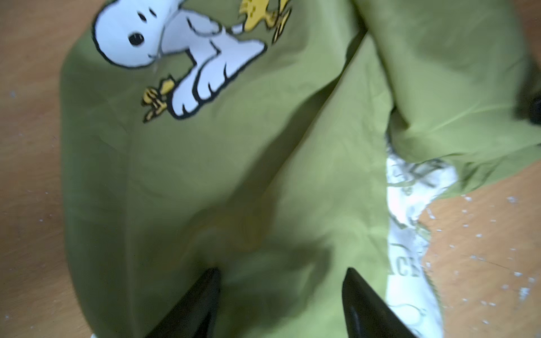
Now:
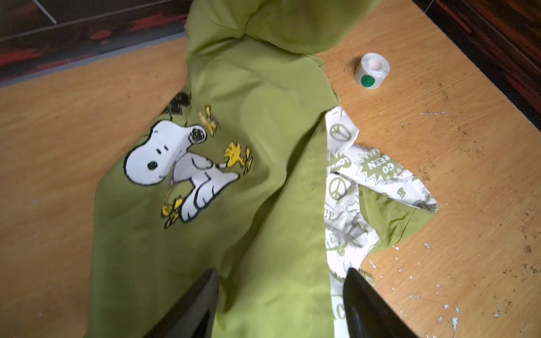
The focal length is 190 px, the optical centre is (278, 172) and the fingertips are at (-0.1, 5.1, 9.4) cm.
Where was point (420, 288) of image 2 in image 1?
[488, 249]
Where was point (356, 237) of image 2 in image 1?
[425, 175]
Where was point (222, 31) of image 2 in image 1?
out of view
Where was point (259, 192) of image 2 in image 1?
[301, 78]
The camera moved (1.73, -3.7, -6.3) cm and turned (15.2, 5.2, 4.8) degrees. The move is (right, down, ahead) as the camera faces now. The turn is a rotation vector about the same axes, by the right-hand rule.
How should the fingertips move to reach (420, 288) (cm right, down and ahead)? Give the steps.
Match in image 1: (488, 249)
Lens distortion: small
Corrected for the turn = (488, 249) rotated by (-15.2, -5.2, -4.8) degrees = (486, 285)
Shift in x = 486 - 420 = 66 px
Pixels from centre = 486 - 278 = 208 px
Depth = (focal length * move right - pixels from centre * move ahead) / shift = (190 * 1.73 - 208 * (-6.3)) / 66 = (328.7 - (-1310.4)) / 66 = 1639.1 / 66 = 24.8 cm
Right of the camera ≈ 18.5 cm
Down from the camera ≈ 14.2 cm
From the fingertips = (right, down, depth) - fingertips = (18.5, 14.2, 24.8) - (-0.1, 5.1, 9.4) = (18.6, 9.1, 15.4) cm
Between the fingers? no
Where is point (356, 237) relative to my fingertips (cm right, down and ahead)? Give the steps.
Match in image 1: (425, 175)
Lens distortion: small
Corrected for the turn = (425, 175) rotated by (-15.2, -5.2, -4.8) degrees = (405, 213)
Shift in x = 405 - 356 = 49 px
Pixels from centre = 405 - 278 = 127 px
Depth = (focal length * move right - pixels from centre * move ahead) / shift = (190 * 1.73 - 127 * (-6.3)) / 49 = (328.7 - (-800.1)) / 49 = 1128.8 / 49 = 23.0 cm
Right of the camera ≈ 9.4 cm
Down from the camera ≈ 7.5 cm
From the fingertips = (right, down, depth) - fingertips = (9.4, 7.5, 23.0) - (-0.1, 5.1, 9.4) = (9.5, 2.4, 13.6) cm
Between the fingers? no
